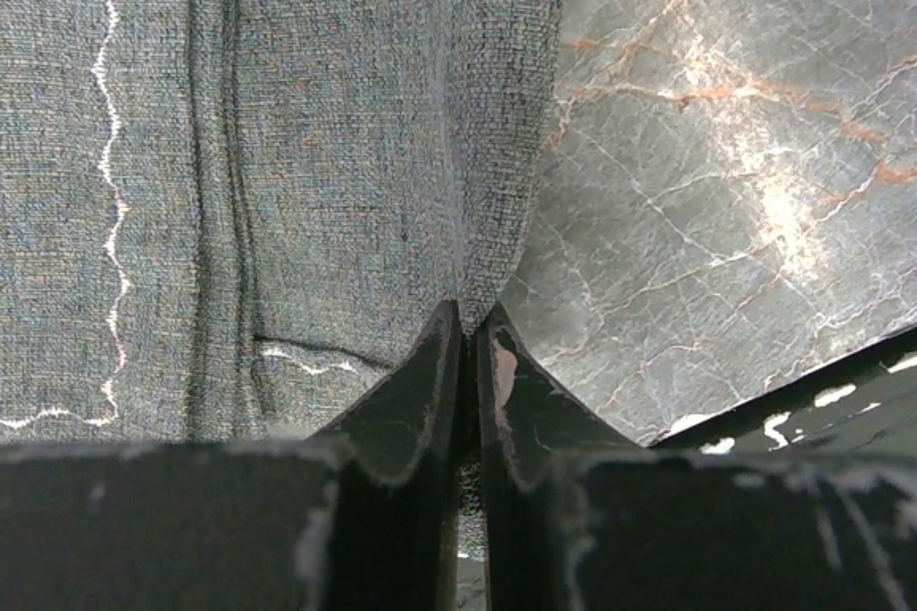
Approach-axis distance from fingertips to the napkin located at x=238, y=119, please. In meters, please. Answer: 0.046
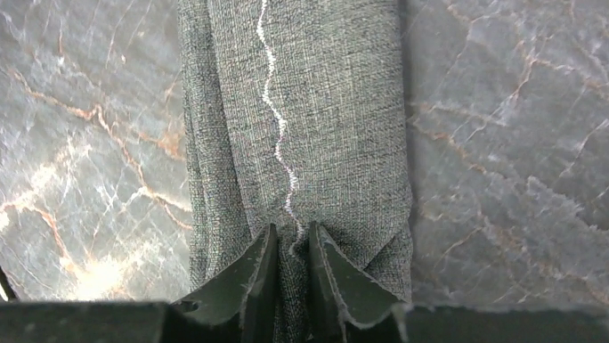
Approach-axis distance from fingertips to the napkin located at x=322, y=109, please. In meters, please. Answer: 0.031
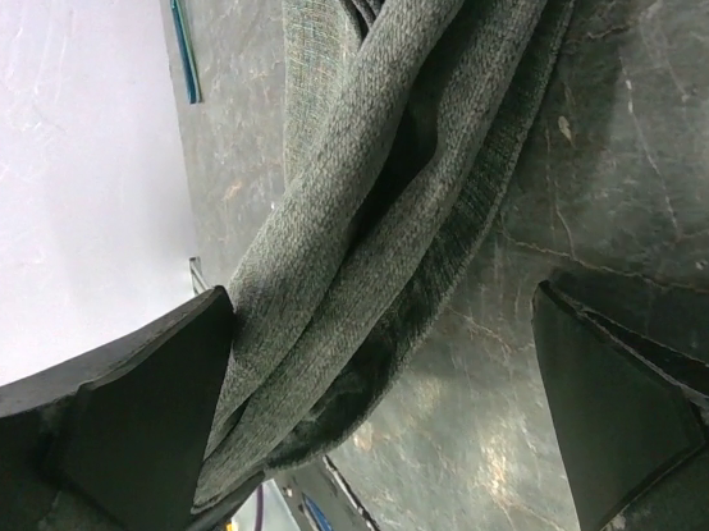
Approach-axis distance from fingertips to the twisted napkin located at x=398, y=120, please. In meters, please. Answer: 0.024
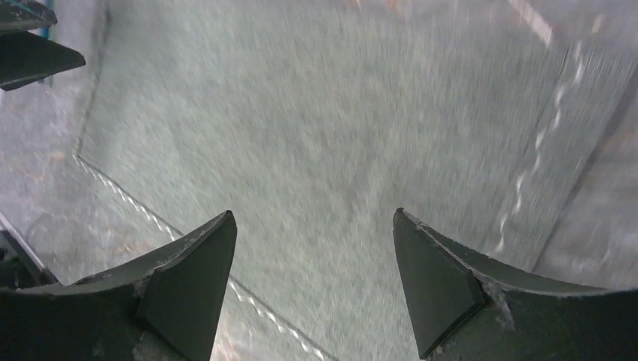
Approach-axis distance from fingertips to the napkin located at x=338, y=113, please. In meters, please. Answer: 0.100
